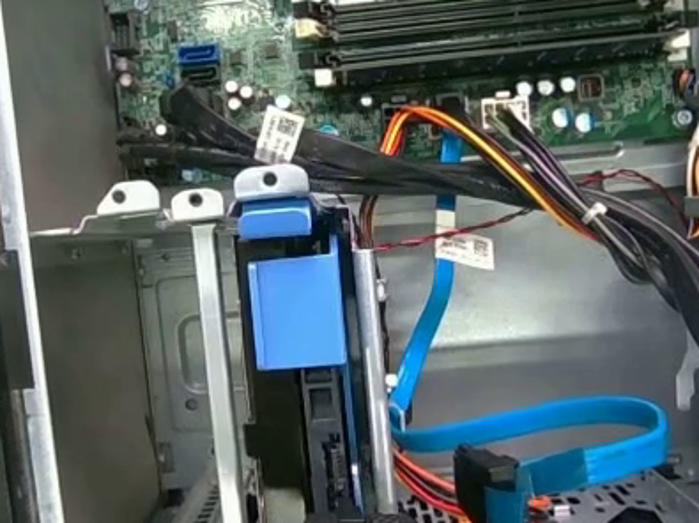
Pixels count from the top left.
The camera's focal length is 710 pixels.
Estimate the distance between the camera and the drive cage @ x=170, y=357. 321 mm
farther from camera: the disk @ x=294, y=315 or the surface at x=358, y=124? the surface at x=358, y=124
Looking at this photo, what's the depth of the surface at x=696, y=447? 323 mm
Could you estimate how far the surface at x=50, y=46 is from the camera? 226 mm
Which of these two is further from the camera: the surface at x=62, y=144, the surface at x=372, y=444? the surface at x=62, y=144
